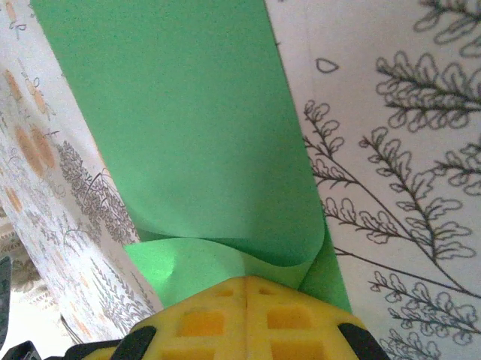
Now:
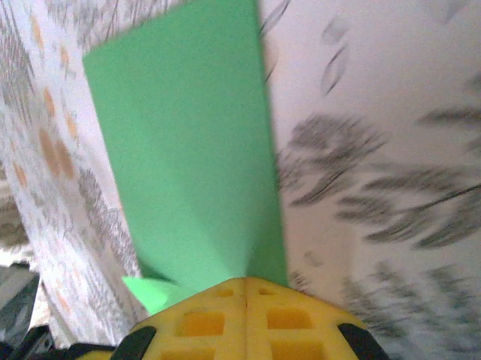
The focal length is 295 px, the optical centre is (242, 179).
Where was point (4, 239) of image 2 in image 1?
[14, 277]
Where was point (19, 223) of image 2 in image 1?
[27, 259]
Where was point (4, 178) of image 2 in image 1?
[3, 215]
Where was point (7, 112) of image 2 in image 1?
out of view
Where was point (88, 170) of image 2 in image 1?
[64, 143]
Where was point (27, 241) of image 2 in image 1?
[38, 276]
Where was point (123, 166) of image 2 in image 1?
[93, 107]
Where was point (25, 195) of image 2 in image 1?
[23, 221]
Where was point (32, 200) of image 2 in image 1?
[30, 221]
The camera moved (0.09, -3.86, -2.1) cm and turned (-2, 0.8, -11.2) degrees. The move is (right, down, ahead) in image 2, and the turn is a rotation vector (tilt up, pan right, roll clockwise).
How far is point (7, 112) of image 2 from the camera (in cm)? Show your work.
Match in image 1: out of view, so can't triangulate
Depth ~ 31.4 cm
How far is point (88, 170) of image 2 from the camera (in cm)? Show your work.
Match in image 1: (64, 143)
Lens distortion: small
With the camera's turn undone = (64, 143) rotated by (2, -0.8, 11.2) degrees = (69, 97)
Parallax in y = 97 - 170 = -73 px
Pixels from centre = 97 - 179 = -82 px
Depth = (focal length * move down - pixels from centre * move ahead) / parallax = (295 * (-3.86) - (-82) * (-2.1)) / (-73) = (-1138.7 - 172.2) / (-73) = -1310.9 / (-73) = 18.0 cm
